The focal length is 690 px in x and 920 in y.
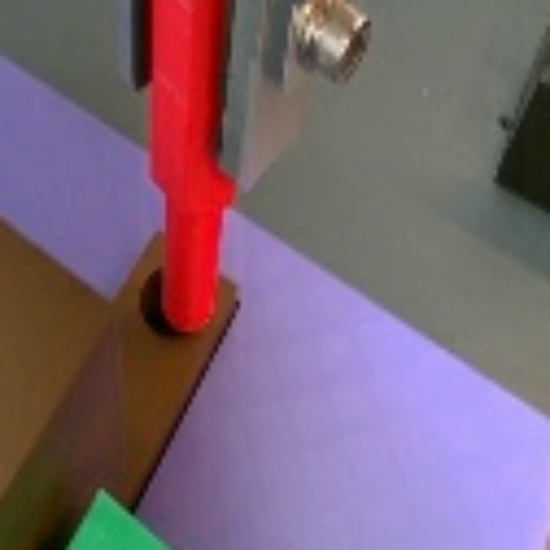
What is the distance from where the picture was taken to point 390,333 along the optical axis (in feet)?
0.724

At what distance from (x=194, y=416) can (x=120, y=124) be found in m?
0.151

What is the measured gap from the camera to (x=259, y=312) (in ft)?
0.711

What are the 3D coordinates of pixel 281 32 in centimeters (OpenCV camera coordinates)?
(0.1, -3.2, 12.0)

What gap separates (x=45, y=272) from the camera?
119 millimetres

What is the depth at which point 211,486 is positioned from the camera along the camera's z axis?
0.190 m

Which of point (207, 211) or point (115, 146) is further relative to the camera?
point (115, 146)

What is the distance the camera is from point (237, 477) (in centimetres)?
19.2

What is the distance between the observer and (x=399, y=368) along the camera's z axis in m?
0.216

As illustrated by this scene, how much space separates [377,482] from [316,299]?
0.153 feet

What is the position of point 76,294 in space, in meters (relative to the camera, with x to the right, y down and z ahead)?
(-0.035, 0.003, 0.118)

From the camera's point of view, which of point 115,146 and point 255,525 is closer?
point 255,525

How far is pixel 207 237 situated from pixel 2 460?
79mm

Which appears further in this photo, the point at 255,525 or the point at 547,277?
the point at 547,277

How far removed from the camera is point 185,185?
0.148 metres

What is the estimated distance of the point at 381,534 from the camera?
192mm

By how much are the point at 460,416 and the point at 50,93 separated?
0.162 metres

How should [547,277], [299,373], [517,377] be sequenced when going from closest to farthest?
[299,373] < [517,377] < [547,277]

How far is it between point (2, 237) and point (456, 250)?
0.228 metres

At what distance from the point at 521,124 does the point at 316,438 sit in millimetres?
163

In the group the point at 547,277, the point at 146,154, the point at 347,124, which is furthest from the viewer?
the point at 347,124

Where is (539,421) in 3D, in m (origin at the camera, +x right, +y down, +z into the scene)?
(0.076, 0.032, 0.216)

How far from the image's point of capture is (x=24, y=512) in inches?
4.40
